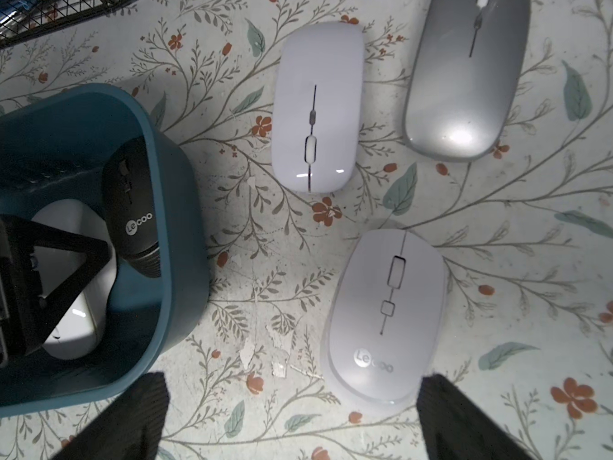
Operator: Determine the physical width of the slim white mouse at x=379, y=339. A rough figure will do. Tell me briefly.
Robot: Approximately 0.06 m.
